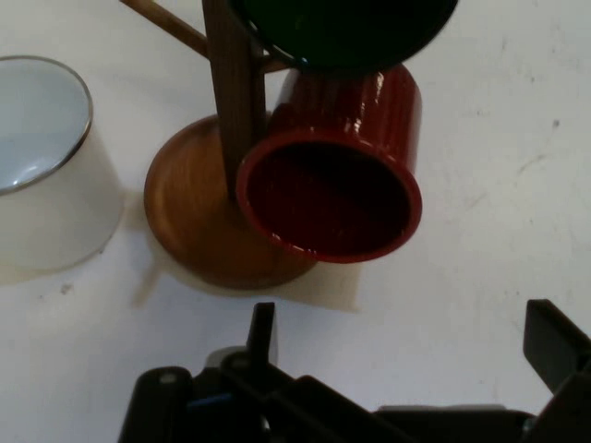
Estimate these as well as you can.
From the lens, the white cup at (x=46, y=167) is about 0.318m away.
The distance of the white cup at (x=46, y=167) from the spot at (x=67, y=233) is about 0.061m.
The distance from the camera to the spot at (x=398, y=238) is 0.299m.
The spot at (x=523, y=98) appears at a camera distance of 0.475m.
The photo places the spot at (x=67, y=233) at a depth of 0.365m.
